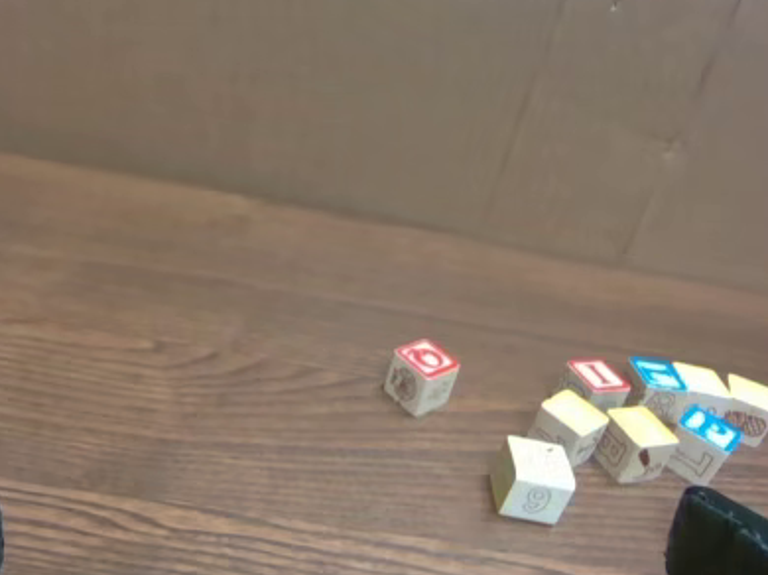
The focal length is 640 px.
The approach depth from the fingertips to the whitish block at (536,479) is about 170 mm.
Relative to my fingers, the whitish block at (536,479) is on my right.
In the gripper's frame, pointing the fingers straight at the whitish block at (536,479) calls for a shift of 104 mm to the right and 146 mm down.
